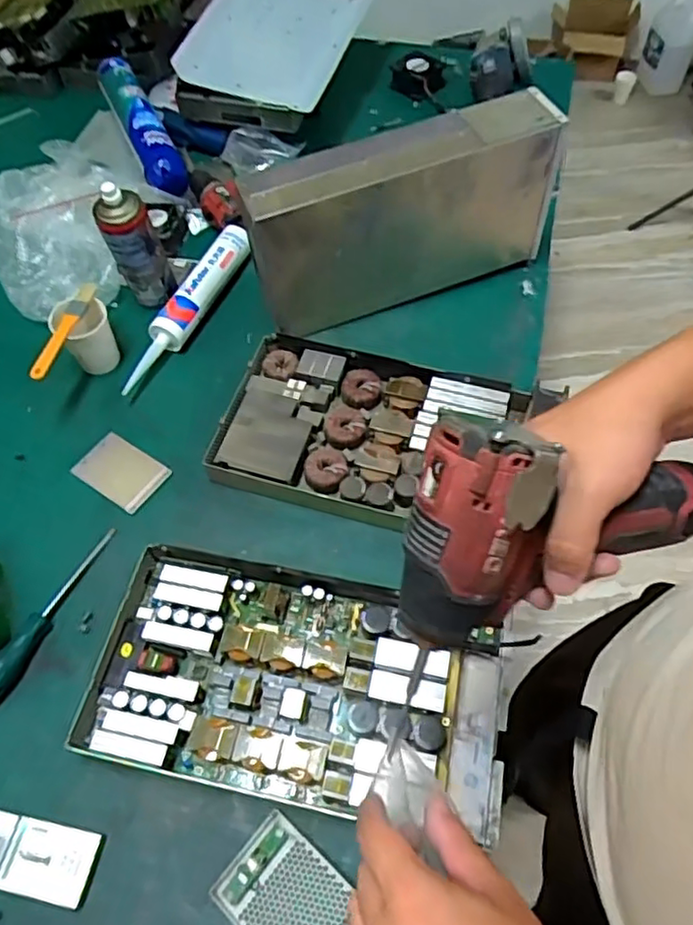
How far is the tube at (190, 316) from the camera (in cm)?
89.1
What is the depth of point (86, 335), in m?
0.804
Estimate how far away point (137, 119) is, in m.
0.998
